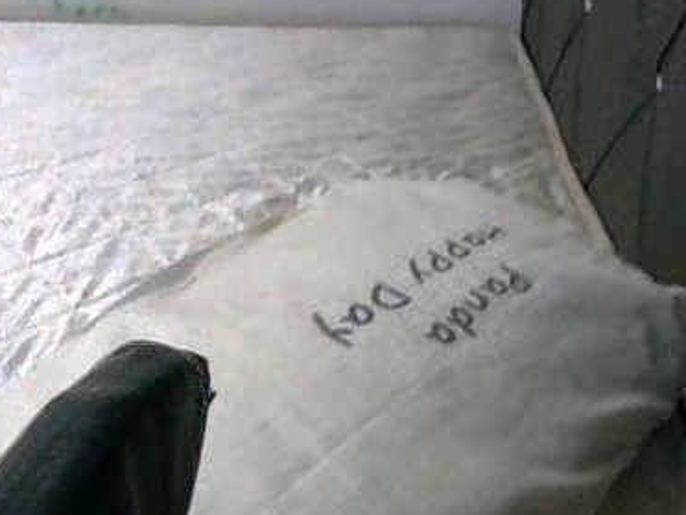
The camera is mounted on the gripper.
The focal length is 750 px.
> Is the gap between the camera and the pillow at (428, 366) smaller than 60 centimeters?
Yes.
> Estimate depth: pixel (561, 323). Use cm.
That's 43.7 centimeters.
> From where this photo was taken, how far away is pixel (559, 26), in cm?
Close to 97.6 centimeters.
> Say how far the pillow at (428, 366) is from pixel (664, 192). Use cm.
About 32.0 centimeters apart.
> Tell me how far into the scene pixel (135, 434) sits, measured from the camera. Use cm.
It's 7.5 centimeters away.
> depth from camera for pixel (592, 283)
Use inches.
18.5 inches, roughly.
